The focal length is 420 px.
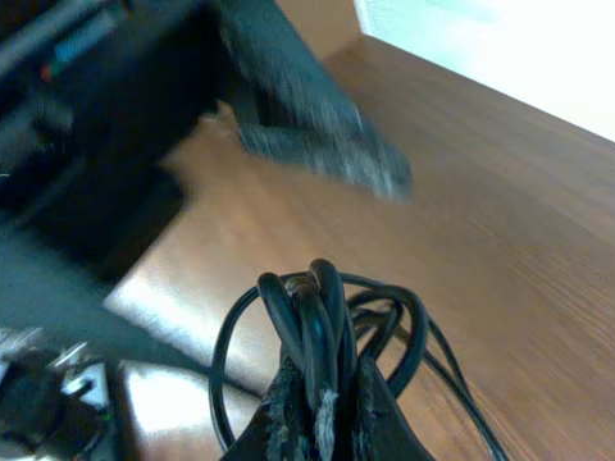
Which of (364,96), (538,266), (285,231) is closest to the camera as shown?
(538,266)

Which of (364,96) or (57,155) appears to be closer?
(57,155)

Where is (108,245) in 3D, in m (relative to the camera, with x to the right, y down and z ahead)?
(-0.056, 0.004, 0.123)

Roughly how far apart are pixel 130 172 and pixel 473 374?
0.410 meters

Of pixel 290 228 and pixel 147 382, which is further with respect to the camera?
pixel 290 228

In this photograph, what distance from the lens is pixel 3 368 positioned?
407 millimetres

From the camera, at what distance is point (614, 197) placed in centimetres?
48.8

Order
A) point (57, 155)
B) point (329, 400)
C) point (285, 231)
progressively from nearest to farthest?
point (329, 400)
point (57, 155)
point (285, 231)

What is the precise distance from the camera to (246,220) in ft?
2.286

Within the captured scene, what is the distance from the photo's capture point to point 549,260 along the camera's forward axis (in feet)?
1.534

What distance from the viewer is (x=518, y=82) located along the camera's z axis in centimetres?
64.6

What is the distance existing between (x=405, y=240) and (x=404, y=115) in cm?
28.6

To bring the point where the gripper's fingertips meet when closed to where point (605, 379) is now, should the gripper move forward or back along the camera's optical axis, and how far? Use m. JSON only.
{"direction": "forward", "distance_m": 0.277}

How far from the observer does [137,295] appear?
2.199 feet

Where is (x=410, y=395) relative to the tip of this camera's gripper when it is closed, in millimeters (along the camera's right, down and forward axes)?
(101, 138, 333)

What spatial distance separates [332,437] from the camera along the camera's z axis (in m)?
0.063

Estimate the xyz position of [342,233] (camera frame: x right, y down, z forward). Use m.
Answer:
(0.052, 0.005, 0.606)

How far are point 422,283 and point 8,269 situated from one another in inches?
18.19

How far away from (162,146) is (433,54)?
81.3 centimetres

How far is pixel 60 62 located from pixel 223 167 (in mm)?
722

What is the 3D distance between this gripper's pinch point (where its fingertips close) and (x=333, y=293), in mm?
20

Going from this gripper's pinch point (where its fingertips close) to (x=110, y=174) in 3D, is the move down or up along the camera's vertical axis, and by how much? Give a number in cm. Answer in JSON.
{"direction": "up", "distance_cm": 4.9}

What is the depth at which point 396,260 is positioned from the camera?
54.3cm

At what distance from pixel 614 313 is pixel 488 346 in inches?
5.22

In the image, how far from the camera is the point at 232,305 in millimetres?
591

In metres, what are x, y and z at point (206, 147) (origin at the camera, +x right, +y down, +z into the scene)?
(-0.209, -0.174, 0.893)

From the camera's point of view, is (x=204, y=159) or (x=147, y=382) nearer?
(x=147, y=382)
